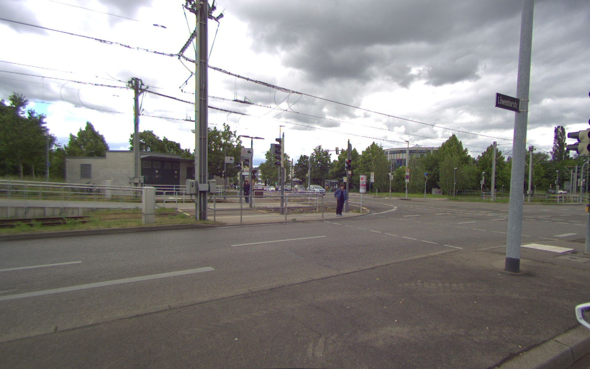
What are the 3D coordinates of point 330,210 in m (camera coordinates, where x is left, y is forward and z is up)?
(-1.85, 16.67, -1.25)

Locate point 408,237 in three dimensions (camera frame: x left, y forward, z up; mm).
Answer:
(-3161, 8606, -1397)

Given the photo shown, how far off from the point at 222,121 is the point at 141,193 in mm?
24185

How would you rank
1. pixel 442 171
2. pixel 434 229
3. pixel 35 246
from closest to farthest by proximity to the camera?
1. pixel 35 246
2. pixel 434 229
3. pixel 442 171

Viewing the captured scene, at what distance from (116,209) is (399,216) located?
13267mm

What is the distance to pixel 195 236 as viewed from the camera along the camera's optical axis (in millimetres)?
8150

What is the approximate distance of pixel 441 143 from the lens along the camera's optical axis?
221ft

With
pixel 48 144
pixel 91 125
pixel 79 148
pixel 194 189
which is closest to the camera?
pixel 194 189

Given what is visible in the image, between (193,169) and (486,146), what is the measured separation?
72.7 metres

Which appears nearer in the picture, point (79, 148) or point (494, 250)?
point (494, 250)

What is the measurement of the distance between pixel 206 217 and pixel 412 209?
42.6 feet

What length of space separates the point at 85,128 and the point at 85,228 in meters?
41.1

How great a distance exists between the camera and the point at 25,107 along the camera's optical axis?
82.2 ft

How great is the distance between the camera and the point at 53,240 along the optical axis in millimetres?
7340

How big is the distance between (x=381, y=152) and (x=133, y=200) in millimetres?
65677

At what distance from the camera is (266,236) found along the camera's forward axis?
830 cm

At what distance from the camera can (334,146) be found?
137 ft

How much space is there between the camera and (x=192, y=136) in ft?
36.0

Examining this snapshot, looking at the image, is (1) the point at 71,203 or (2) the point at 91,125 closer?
(1) the point at 71,203

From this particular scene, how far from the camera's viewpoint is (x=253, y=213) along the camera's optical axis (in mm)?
14073

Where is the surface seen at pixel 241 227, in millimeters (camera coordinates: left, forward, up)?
(1828, 9892, -1289)

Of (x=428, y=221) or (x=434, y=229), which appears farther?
(x=428, y=221)

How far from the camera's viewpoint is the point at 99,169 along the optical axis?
27.8 meters
